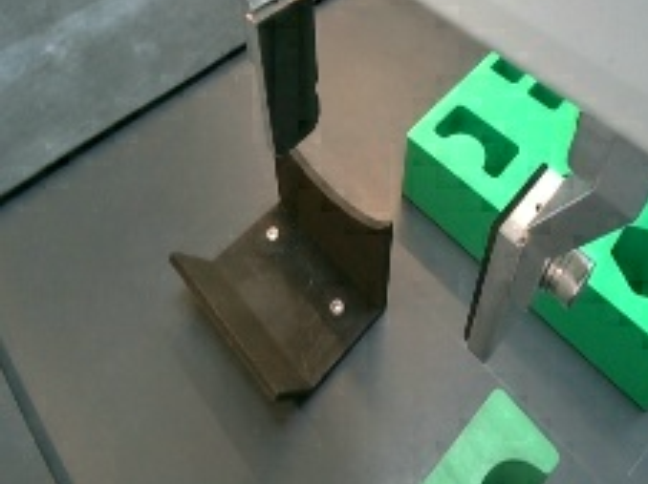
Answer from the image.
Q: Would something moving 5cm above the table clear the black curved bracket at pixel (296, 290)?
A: No
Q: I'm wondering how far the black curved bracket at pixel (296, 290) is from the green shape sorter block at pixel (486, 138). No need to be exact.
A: approx 18cm
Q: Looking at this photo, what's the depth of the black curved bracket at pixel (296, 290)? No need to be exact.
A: I'd estimate 34cm.
